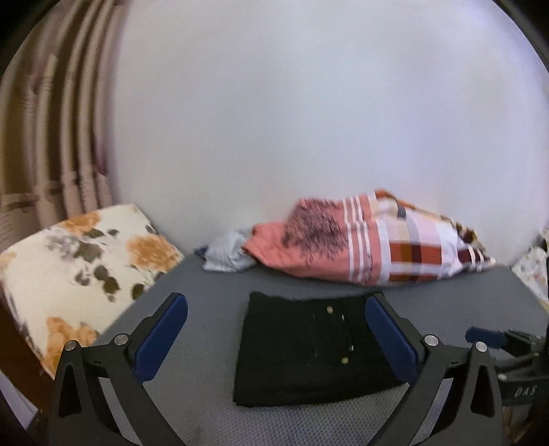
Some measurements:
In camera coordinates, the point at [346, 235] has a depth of 488 mm.
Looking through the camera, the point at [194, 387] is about 240 mm away.
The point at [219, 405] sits 216 mm from the camera.
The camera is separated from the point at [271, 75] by 505 mm.
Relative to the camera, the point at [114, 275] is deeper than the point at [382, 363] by 195 mm.
